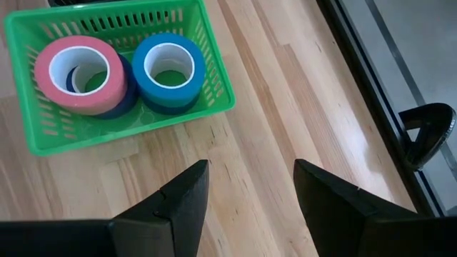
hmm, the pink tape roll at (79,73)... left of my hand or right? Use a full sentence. In the photo, the pink tape roll at (79,73) is found to the left of the gripper.
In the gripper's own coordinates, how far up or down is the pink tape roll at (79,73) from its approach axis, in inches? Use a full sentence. For the arm to point straight at the pink tape roll at (79,73), its up/down shift in the end effector's frame is 1.2 inches up.
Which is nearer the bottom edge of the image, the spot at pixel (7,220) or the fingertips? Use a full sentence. The spot at pixel (7,220) is nearer the bottom of the image than the fingertips.
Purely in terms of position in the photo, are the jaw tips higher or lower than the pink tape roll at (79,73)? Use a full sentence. The jaw tips are lower in the photo.
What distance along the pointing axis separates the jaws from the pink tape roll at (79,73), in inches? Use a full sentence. In the gripper's forward direction, the gap from the tips to the pink tape roll at (79,73) measures 4.3 inches.
